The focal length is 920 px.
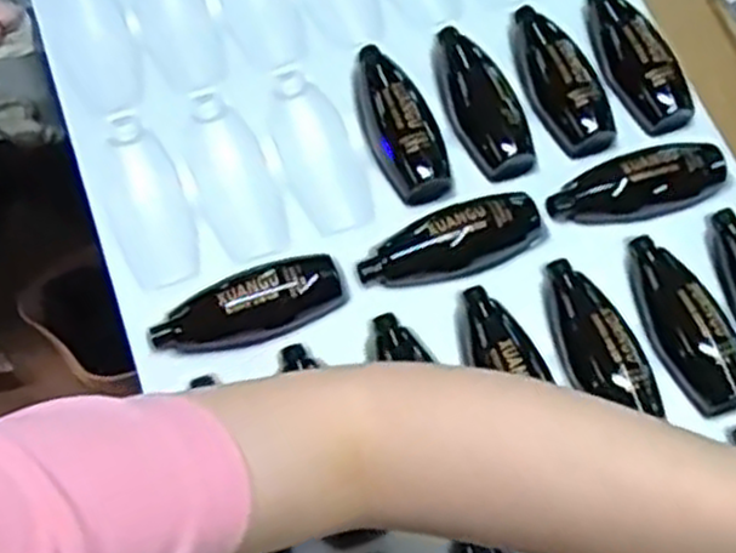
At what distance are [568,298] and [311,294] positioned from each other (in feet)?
0.493

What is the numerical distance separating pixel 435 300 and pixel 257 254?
10.1cm

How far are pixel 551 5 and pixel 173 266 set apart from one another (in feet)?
0.936

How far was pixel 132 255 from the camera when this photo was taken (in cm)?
50.2

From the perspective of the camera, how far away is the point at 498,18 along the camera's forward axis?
57.8cm

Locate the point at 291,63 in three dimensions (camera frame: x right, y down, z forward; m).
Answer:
(-0.046, -0.127, 0.563)

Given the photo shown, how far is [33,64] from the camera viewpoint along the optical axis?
663mm

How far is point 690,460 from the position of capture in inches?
11.17

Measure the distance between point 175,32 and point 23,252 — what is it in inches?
28.73

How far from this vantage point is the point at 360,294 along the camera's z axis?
497mm

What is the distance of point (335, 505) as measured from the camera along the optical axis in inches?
11.99

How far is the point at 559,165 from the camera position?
1.757ft

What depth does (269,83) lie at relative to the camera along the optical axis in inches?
22.04

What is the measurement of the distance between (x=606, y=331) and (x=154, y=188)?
263 millimetres

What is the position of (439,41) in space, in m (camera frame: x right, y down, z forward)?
(0.043, -0.142, 0.574)

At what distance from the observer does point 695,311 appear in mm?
475

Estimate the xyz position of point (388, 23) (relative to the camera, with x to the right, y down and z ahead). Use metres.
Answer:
(0.012, -0.155, 0.580)

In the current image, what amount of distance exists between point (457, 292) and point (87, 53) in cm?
26.4
